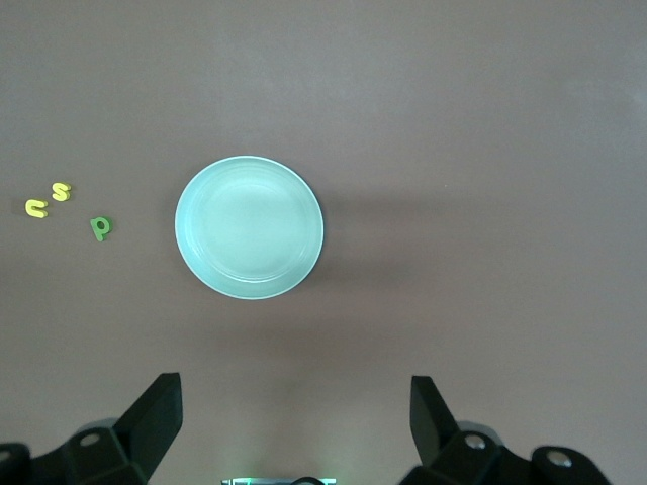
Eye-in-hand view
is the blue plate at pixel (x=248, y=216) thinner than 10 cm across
No
